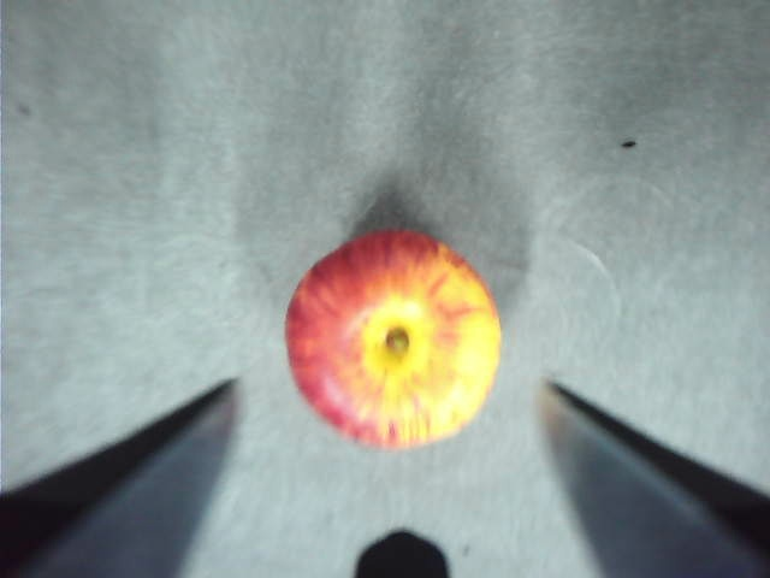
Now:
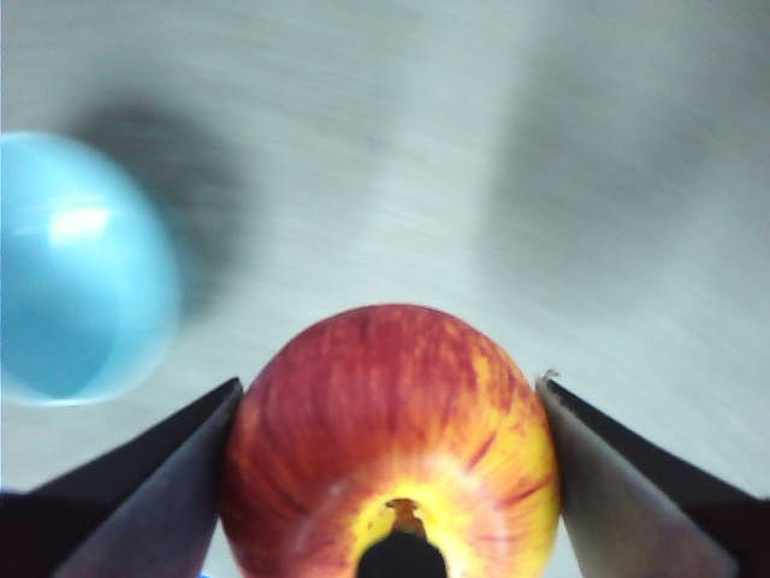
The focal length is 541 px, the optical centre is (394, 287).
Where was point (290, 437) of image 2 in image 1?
moved
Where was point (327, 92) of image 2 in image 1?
out of view
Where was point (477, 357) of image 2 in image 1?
moved
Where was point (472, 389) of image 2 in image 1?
moved
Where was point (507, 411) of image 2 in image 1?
moved
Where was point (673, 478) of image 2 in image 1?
on the gripper
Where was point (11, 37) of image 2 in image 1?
out of view
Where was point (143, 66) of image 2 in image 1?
out of view
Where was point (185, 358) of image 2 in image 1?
out of view
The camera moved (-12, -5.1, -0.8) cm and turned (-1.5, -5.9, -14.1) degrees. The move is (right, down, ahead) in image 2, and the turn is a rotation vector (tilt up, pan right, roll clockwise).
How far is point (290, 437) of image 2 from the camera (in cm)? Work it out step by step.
Same point in image 1: it moved, so can't triangulate
Estimated depth ≈ 9.5 cm
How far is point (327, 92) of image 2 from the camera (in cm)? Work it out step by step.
Same point in image 1: out of view, so can't triangulate
Estimated depth ≈ 25.1 cm
